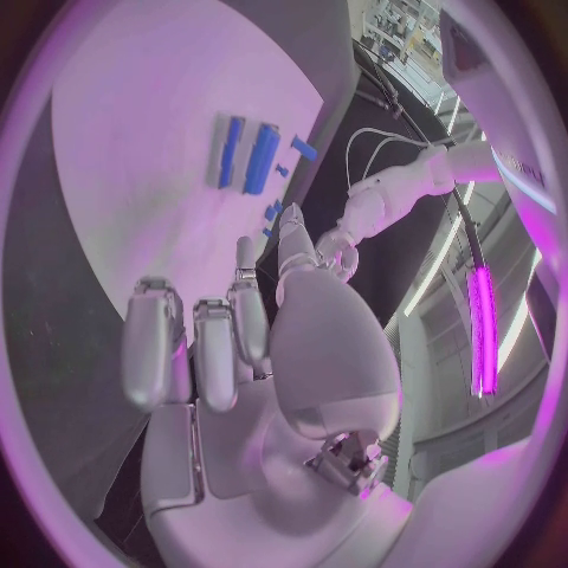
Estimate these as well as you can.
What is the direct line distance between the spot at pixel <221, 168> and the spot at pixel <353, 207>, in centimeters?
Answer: 31.8 centimeters
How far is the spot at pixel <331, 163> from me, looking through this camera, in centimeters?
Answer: 63.9 centimeters
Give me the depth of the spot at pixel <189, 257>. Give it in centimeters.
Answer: 17.0 centimeters
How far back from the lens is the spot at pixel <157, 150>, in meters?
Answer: 0.069 meters
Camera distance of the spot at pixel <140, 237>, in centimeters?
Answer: 9.0 centimeters
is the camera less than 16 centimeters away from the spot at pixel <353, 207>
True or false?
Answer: False
